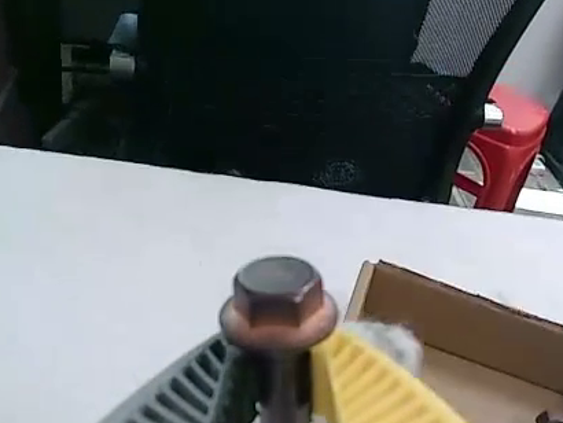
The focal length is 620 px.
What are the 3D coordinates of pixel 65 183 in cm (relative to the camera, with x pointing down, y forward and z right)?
(-1.8, 41.0, -14.0)

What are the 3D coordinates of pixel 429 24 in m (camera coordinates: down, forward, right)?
(-0.204, 0.673, 0.161)

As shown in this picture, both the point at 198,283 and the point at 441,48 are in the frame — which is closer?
the point at 198,283

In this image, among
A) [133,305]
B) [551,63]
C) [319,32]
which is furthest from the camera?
[551,63]

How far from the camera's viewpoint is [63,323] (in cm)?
31.6

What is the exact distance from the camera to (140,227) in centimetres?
38.6

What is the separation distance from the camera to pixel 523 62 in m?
1.95

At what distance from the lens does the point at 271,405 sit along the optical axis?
12.4cm

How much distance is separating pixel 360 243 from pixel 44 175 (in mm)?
212

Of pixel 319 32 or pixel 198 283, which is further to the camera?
pixel 319 32

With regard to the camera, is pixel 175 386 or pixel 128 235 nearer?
pixel 175 386

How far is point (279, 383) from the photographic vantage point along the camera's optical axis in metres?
0.12

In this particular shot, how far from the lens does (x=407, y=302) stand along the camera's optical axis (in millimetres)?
340

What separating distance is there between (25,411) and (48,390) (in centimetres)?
1.3

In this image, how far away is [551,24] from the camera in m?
1.88

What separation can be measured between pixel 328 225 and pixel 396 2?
1.137 feet

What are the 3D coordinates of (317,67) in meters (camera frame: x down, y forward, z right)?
(-0.166, 0.717, 0.042)

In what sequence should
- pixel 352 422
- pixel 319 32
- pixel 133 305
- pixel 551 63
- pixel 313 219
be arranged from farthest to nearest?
pixel 551 63
pixel 319 32
pixel 313 219
pixel 133 305
pixel 352 422

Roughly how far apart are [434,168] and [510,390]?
53.2 centimetres

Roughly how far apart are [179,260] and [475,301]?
0.17 m

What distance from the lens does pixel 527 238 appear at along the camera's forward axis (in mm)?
441

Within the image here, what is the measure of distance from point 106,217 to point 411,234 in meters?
0.20

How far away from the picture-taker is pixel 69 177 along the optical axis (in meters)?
0.41
